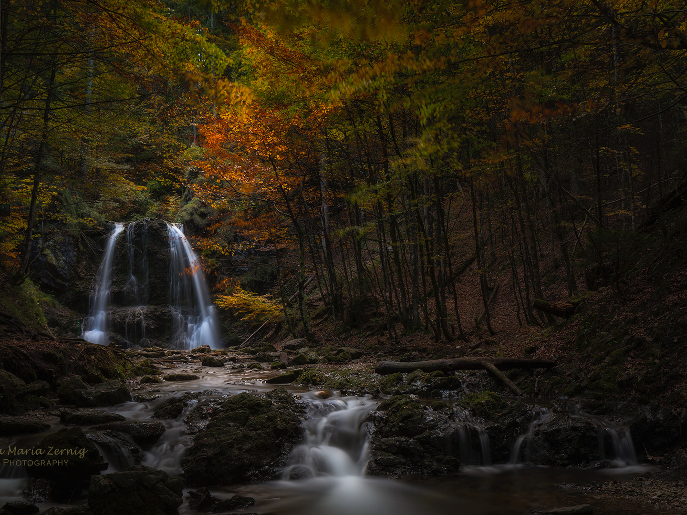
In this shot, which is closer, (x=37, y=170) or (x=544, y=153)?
(x=544, y=153)

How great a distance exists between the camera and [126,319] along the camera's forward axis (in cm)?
1941

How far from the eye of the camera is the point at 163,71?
6856mm

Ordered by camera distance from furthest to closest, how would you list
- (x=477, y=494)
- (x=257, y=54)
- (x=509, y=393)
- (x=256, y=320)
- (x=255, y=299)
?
(x=256, y=320), (x=255, y=299), (x=257, y=54), (x=509, y=393), (x=477, y=494)

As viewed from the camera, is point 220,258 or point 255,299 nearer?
point 255,299

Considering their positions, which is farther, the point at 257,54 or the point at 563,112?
the point at 257,54

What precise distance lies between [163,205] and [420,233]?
1994 cm

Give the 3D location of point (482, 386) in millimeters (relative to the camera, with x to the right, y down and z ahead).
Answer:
(2658, 2473, 7592)

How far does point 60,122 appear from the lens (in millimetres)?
9634

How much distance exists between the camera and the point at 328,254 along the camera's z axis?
45.3 ft

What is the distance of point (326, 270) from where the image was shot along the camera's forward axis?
19450 millimetres

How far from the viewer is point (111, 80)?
9027mm

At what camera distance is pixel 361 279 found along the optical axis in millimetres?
15062

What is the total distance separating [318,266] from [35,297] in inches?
461

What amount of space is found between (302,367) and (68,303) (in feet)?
46.9

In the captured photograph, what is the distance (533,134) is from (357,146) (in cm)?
470

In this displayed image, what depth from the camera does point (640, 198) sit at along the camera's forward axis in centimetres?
1387

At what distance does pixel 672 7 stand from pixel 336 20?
536cm

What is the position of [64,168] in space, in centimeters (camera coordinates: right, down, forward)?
(-903, -288, 1305)

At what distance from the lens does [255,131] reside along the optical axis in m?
12.1

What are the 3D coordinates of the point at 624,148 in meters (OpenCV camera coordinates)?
(8.91, -3.46, 12.52)

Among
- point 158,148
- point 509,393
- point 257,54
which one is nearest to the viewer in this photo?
point 509,393

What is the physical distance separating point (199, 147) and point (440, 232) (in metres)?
12.6
